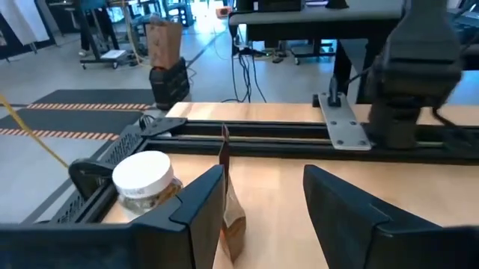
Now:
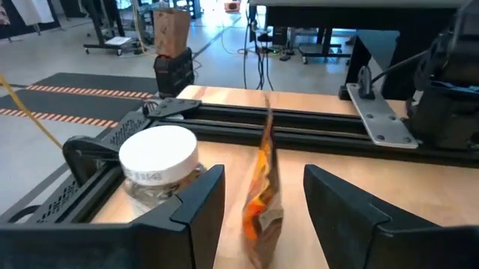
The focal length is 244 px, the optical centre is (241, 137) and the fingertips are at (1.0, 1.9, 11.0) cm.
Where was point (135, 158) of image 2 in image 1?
[125, 179]
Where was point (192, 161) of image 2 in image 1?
[168, 177]
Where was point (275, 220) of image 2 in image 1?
[238, 218]
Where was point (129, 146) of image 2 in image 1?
[120, 168]
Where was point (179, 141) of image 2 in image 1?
[158, 163]
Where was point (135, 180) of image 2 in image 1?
[125, 195]
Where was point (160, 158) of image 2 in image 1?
[143, 178]
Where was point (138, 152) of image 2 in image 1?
[128, 173]
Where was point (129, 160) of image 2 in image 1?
[120, 181]
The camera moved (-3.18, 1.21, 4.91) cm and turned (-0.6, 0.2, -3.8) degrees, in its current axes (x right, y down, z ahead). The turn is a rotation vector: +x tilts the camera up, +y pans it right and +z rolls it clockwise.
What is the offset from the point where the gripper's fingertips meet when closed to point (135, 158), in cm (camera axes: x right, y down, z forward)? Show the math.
Match in image 1: (125, 179)
Lens distortion: small, but the parallax is too slight for a reliable depth
Estimated depth ≈ 13.5 cm
Right of the camera = (x − centre x) × depth ÷ focal length = (135 − 241) × 13.5 ÷ 244 = -5.9 cm
Down from the camera = (y − centre y) × depth ÷ focal length = (158 − 137) × 13.5 ÷ 244 = 1.2 cm
Offset = (right, down, depth) − fingertips = (-5.9, 1.2, 13.5) − (1.0, 1.9, 11.0) = (-6.9, -0.7, 2.5) cm
Would the fingertips close on that exact spot? no
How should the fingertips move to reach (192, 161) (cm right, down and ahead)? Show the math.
Match in image 1: (168, 177)
Lens distortion: small
With the camera's turn undone = (168, 177) rotated by (0.6, -0.2, 3.8) degrees = (165, 169)
Disparity in x = 165 − 192 = -27 px
Pixels from centre = 165 − 241 = -76 px
Depth = (focal length × move right − pixels from centre × move ahead) ÷ disparity = (244 × (-3.18) − (-76) × 4.91) ÷ (-27) = (-775.92 − (-373.16)) ÷ (-27) = -402.76 ÷ (-27) = 14.9 cm
Right of the camera = (x − centre x) × depth ÷ focal length = (192 − 241) × 14.9 ÷ 244 = -3.0 cm
Down from the camera = (y − centre y) × depth ÷ focal length = (161 − 137) × 14.9 ÷ 244 = 1.5 cm
Offset = (right, down, depth) − fingertips = (-3.0, 1.5, 14.9) − (1.0, 1.9, 11.0) = (-4.0, -0.4, 3.9) cm
Would the fingertips close on that exact spot? no
